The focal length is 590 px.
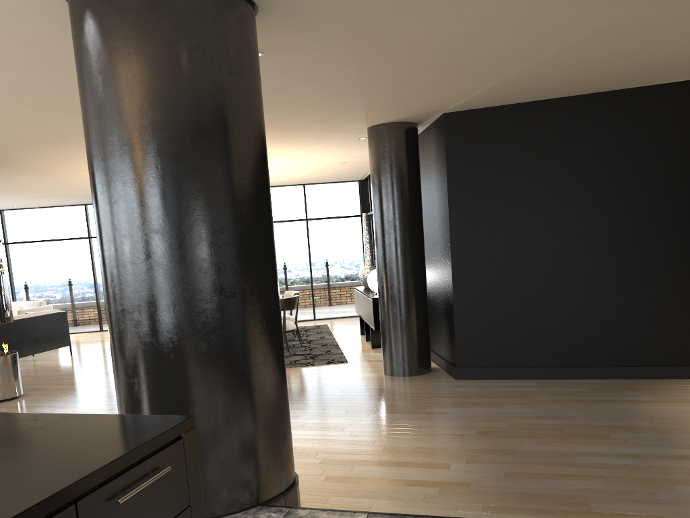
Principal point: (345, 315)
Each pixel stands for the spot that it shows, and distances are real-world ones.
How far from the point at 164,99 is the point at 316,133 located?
13.4 ft

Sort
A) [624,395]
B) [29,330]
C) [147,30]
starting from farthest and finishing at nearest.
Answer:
[29,330]
[624,395]
[147,30]

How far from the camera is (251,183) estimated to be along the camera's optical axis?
2947 millimetres

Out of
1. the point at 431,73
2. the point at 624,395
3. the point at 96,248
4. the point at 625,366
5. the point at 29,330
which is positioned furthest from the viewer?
the point at 96,248

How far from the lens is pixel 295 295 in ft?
28.7

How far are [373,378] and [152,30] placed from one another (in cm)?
461

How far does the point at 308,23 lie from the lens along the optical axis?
3305 millimetres

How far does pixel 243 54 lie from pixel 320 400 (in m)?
3.62

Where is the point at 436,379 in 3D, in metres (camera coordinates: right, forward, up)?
(0.98, 6.37, -0.68)

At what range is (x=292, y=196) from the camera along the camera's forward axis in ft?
38.8

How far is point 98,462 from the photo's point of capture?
1.33 m

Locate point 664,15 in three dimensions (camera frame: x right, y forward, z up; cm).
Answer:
(194, 361, 182)

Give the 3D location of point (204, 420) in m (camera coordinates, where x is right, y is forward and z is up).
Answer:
(-0.68, 2.86, -0.50)

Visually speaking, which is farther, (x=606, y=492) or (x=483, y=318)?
(x=483, y=318)

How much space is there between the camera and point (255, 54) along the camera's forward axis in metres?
2.99

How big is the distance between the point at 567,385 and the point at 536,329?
0.63m

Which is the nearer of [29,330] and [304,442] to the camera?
[304,442]

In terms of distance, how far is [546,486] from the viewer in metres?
3.52

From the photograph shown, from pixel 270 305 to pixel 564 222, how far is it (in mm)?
3793

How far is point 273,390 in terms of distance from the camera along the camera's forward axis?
3090 millimetres

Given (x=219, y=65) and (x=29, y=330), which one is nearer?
(x=219, y=65)

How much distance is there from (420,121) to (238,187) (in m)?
3.94

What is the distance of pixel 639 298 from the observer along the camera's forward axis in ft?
18.7
